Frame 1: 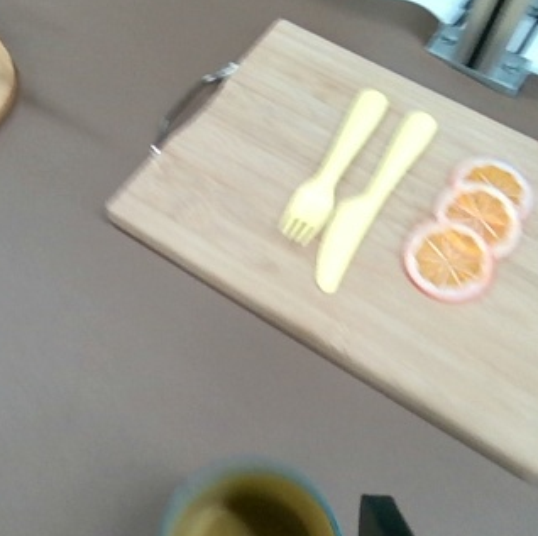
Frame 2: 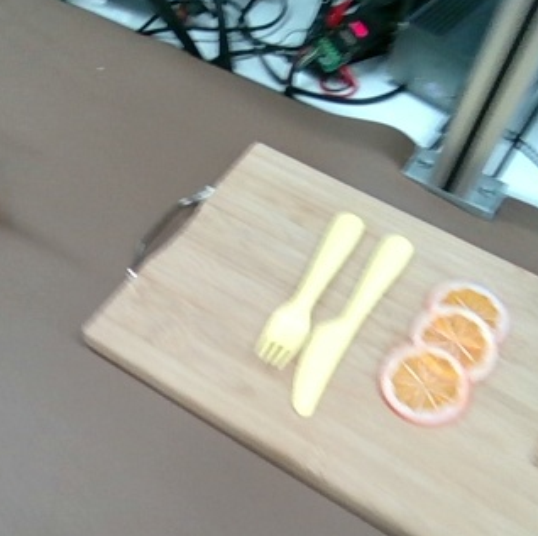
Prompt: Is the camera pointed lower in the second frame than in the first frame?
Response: No

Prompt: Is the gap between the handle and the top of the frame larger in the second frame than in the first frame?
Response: Yes

